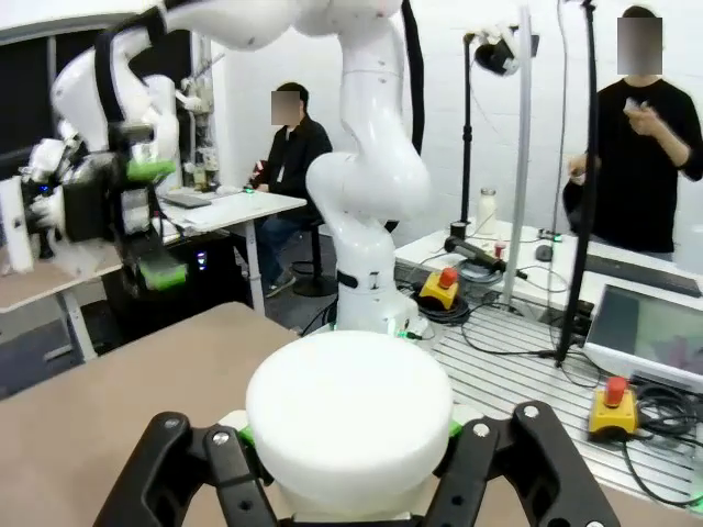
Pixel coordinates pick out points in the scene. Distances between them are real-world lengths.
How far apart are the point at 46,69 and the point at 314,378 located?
4565 mm

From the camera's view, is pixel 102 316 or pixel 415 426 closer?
pixel 415 426

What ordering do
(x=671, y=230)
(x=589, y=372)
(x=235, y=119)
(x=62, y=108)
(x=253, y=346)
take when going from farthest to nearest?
(x=235, y=119)
(x=671, y=230)
(x=589, y=372)
(x=253, y=346)
(x=62, y=108)

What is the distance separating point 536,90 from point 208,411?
8.232ft

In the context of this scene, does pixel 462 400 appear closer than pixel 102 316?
Yes

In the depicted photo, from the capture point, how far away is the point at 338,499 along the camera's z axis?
86 mm

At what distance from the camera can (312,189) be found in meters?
0.72

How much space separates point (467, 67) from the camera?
4.087 feet

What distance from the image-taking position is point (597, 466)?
1.578 ft

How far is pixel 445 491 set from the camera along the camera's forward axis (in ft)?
0.27

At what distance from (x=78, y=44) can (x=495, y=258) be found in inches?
174.28

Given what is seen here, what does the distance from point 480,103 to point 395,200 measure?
2178 millimetres

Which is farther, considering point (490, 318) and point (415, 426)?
point (490, 318)

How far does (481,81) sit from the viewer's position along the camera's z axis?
2.33m

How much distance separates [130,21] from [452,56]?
2.51 meters

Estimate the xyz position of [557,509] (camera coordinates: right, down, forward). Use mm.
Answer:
(47, 54, 69)

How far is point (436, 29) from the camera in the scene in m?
2.33

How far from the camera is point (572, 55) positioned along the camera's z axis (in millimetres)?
1884

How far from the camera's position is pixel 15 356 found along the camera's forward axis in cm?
204.1

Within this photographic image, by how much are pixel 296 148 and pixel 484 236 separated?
4.833 feet

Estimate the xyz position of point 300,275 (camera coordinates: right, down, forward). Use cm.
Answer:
(-39.1, 3.1, 308.6)

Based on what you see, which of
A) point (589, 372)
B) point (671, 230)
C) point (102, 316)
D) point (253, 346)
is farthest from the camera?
point (102, 316)

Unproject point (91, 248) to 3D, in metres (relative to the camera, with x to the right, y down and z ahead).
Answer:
(-0.253, -0.022, 0.331)
